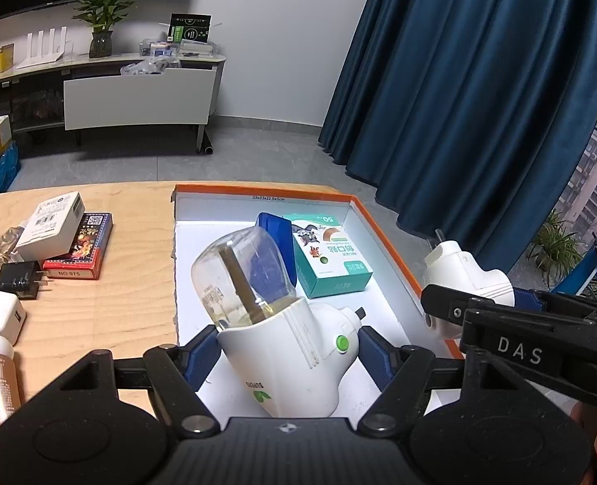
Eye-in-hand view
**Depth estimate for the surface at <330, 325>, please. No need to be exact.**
The surface at <330, 325> lies at roughly 14 cm from the camera.

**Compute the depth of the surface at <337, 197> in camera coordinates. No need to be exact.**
The surface at <337, 197> sits 40 cm from the camera.

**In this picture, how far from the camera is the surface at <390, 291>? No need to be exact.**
Looking through the camera, the surface at <390, 291> is about 33 cm away.

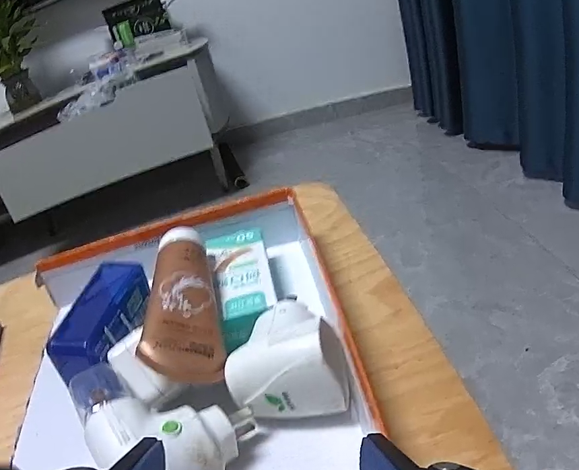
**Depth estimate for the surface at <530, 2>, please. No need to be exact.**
The surface at <530, 2> lies at roughly 101 cm from the camera.

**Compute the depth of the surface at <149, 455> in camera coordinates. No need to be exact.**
The surface at <149, 455> sits 11 cm from the camera.

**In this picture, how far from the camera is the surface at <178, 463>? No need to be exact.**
Looking through the camera, the surface at <178, 463> is about 21 cm away.

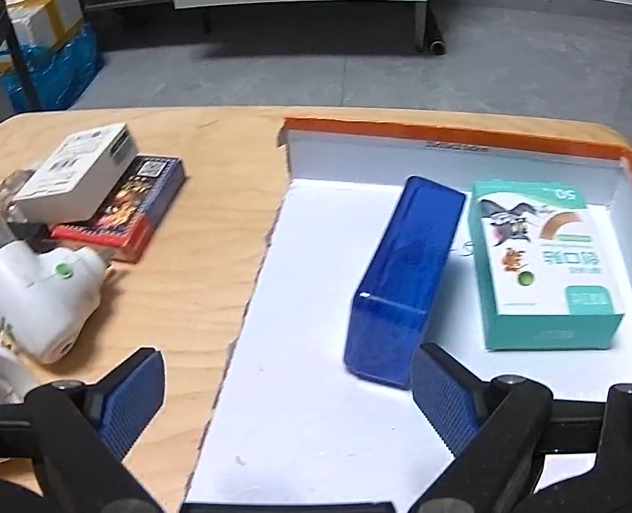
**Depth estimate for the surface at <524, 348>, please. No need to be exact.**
The surface at <524, 348> lies at roughly 26 cm from the camera.

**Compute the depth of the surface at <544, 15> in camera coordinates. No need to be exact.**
The surface at <544, 15> sits 153 cm from the camera.

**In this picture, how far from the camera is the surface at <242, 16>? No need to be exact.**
Looking through the camera, the surface at <242, 16> is about 157 cm away.

